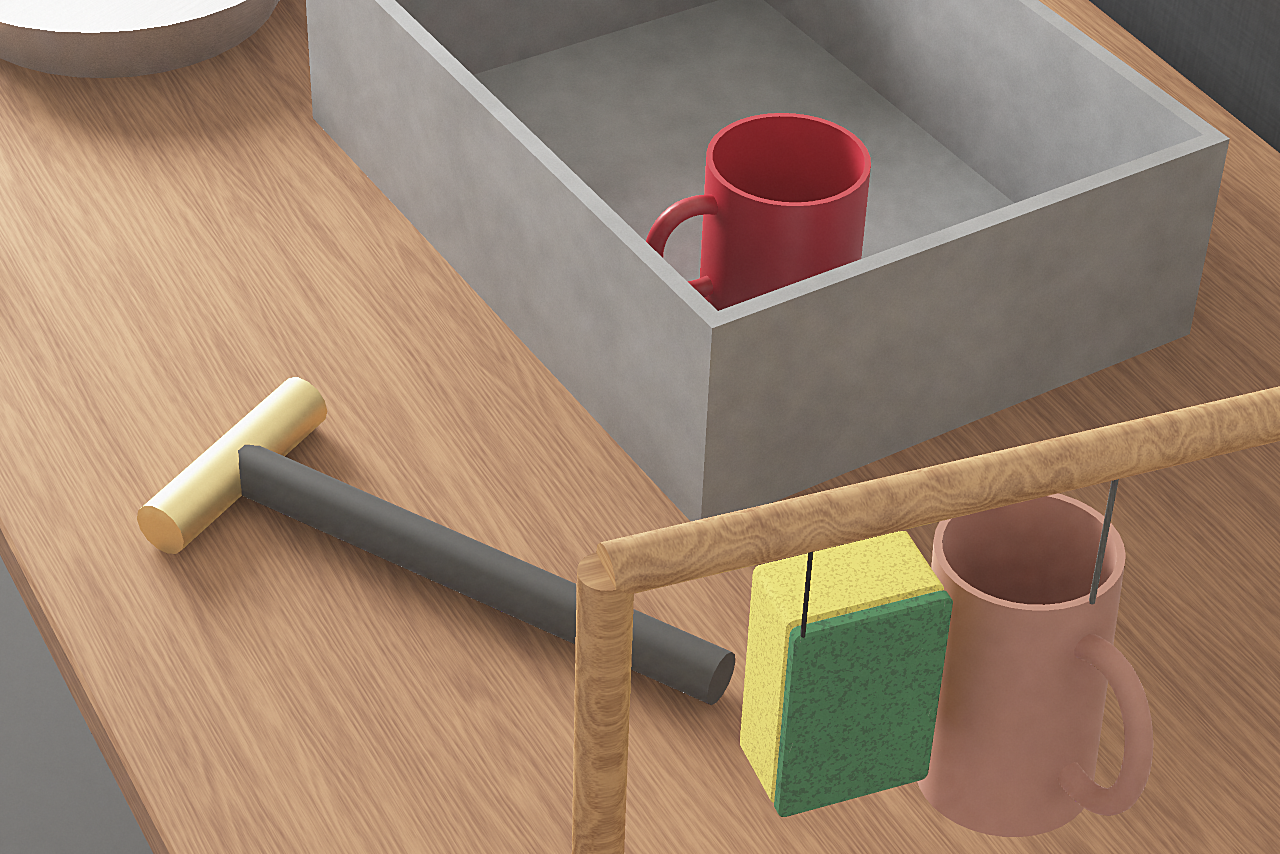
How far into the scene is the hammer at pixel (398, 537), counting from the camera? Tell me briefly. Maybe 119 cm.
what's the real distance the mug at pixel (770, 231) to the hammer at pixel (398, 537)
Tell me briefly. Approximately 25 cm.
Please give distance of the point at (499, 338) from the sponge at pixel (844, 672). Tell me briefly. Close to 49 cm.
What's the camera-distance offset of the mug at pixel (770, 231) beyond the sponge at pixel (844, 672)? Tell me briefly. My estimate is 40 cm.
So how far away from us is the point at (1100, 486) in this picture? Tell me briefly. About 127 cm.
